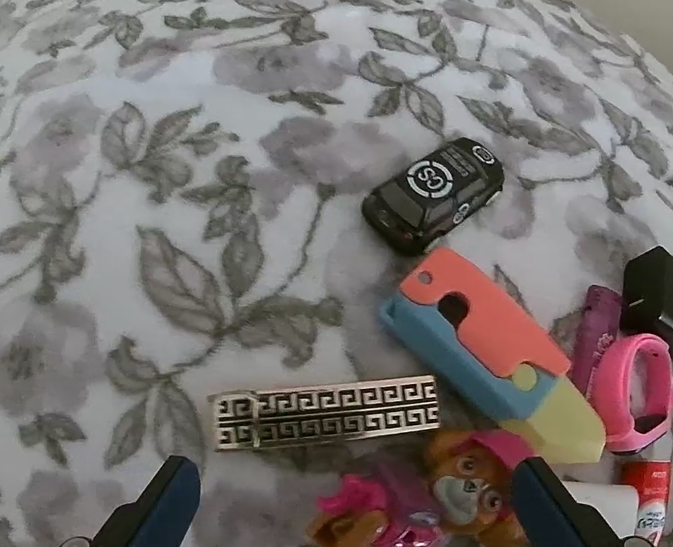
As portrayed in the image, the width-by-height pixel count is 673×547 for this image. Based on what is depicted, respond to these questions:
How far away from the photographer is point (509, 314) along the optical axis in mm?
148

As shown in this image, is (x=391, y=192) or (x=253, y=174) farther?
(x=253, y=174)

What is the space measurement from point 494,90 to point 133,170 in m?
0.202

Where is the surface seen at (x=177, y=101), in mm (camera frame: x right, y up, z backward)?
(-84, 95, -202)

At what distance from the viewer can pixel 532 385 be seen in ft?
0.456

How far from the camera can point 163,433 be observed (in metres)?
0.141

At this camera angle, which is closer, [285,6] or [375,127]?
[375,127]

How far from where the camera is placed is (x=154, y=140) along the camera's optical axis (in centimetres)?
19.2

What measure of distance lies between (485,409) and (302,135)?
0.148m

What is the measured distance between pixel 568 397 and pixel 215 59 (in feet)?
0.788

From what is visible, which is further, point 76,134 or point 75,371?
point 76,134

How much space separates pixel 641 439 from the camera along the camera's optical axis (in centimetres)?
12.8

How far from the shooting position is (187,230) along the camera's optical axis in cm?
17.4

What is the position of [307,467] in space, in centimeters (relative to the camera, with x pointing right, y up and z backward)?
(-1.1, -7.0, -14.1)

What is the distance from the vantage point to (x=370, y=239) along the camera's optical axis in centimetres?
17.9

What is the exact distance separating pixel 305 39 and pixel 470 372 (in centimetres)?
21.2

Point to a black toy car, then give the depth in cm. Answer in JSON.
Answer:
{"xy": [434, 195], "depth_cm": 15.9}

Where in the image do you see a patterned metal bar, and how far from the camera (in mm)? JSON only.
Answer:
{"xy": [324, 417], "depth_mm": 135}

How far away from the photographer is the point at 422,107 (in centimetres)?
21.2
